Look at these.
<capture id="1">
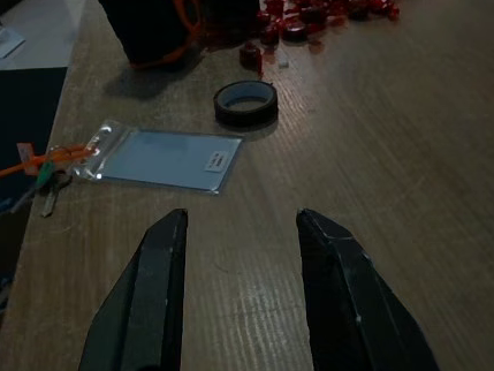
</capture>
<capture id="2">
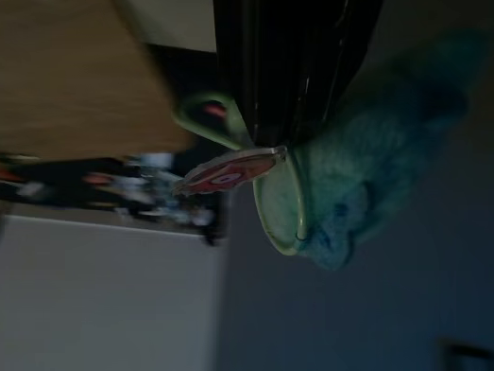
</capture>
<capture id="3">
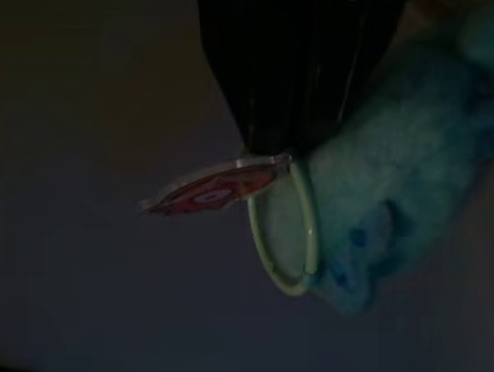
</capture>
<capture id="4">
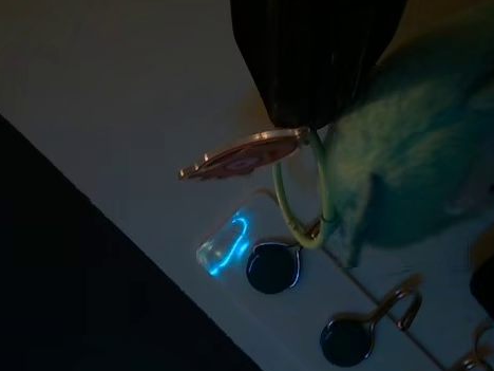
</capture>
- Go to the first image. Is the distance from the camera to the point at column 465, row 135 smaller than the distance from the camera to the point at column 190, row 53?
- yes
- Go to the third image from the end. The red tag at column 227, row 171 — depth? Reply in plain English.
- Relative to the camera, the red tag at column 227, row 171 sits at a depth of 12.0 cm.
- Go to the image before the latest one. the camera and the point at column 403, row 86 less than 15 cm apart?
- yes
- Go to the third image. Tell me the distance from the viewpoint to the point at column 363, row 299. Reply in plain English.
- The distance between the lens and the point at column 363, row 299 is 10.6 cm.
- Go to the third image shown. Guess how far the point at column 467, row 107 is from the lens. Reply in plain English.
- The point at column 467, row 107 lies at roughly 9.1 cm from the camera.
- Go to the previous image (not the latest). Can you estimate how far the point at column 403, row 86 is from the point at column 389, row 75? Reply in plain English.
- Measured in 3D, the distance from the point at column 389, row 75 to the point at column 403, row 86 is 0.4 cm.
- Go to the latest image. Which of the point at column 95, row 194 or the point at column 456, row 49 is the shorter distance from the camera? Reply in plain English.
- Of the point at column 456, row 49 and the point at column 95, row 194, the one nearer the lens is the point at column 456, row 49.
